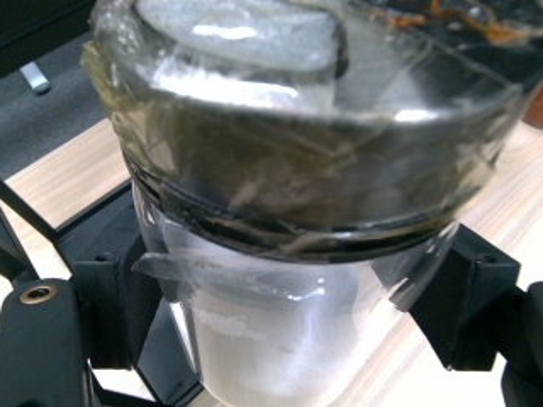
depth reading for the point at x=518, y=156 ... 349 millimeters
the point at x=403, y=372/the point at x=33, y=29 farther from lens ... the point at x=403, y=372
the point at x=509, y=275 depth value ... 75 millimeters
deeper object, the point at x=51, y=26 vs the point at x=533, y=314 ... the point at x=51, y=26
